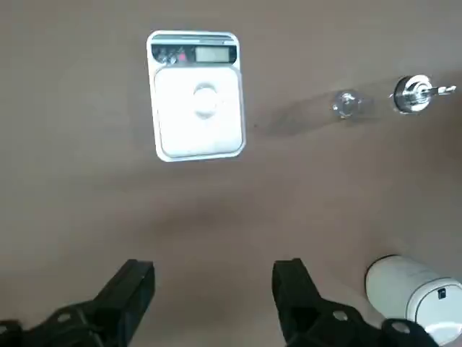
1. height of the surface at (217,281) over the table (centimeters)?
Approx. 0.0 cm.
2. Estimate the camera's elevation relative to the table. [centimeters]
Approx. 49.7 cm.
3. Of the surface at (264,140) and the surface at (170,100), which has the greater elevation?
The surface at (170,100).
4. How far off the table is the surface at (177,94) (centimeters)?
Approx. 3.0 cm.
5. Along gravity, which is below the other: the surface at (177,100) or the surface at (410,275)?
The surface at (177,100).
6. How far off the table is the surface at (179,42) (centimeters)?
Approx. 1.8 cm.
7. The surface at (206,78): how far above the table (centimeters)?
Approx. 3.0 cm.
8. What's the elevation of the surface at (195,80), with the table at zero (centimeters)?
Approx. 3.0 cm.
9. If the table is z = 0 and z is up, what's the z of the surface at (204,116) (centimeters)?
Approx. 3.1 cm.
